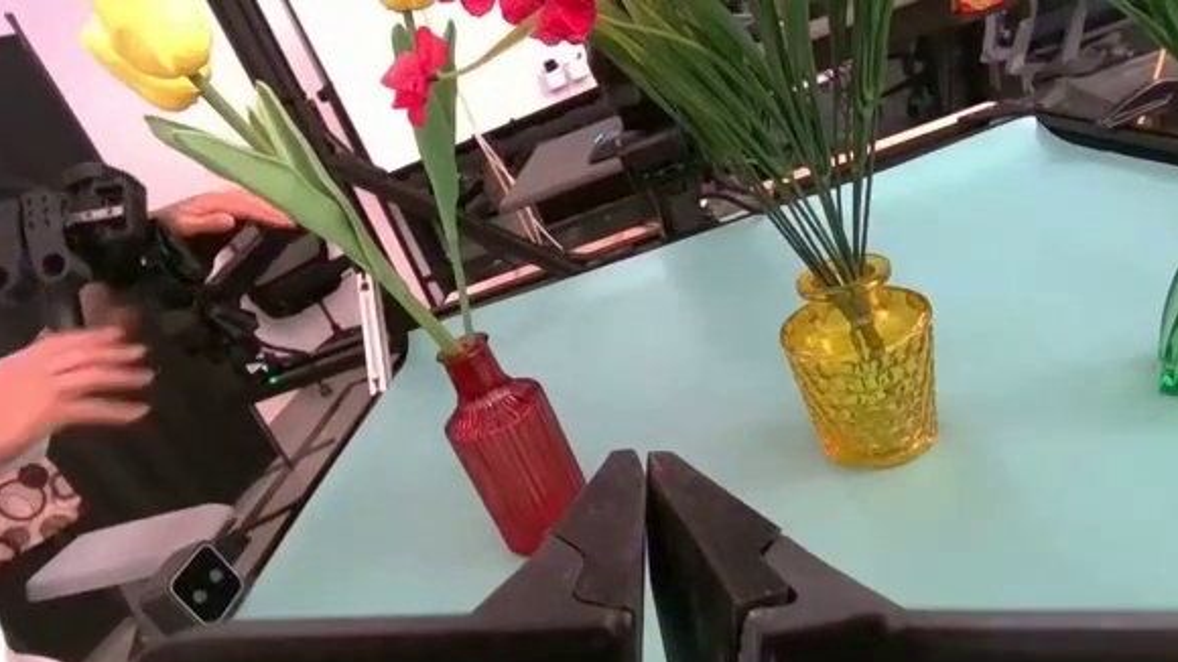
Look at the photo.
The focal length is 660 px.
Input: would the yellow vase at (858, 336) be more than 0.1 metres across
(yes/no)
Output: no
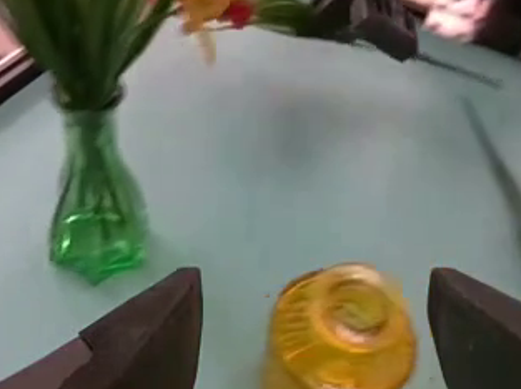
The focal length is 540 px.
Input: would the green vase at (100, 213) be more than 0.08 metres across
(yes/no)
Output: no
